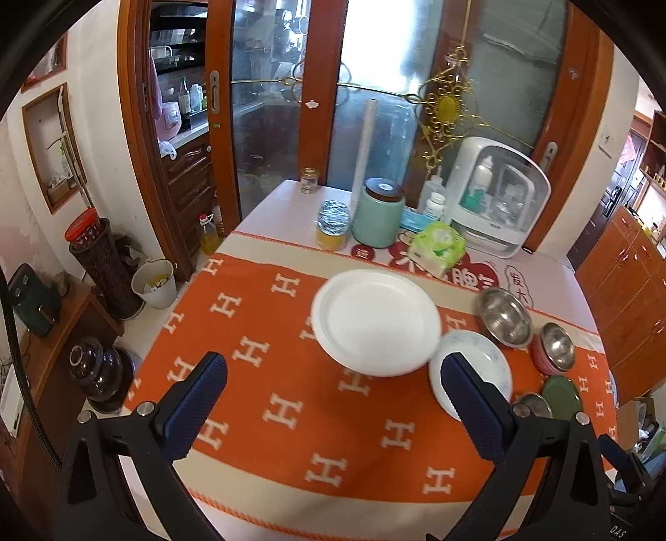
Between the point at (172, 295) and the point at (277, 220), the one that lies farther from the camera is the point at (172, 295).
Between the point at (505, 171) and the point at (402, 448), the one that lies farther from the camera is the point at (505, 171).
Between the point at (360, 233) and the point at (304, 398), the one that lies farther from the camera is the point at (360, 233).
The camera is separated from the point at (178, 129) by 0.997 m.
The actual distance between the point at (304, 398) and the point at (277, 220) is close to 0.444 m.
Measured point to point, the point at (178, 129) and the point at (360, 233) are 1.193 m apart.
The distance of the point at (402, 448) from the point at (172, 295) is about 1.472 m.
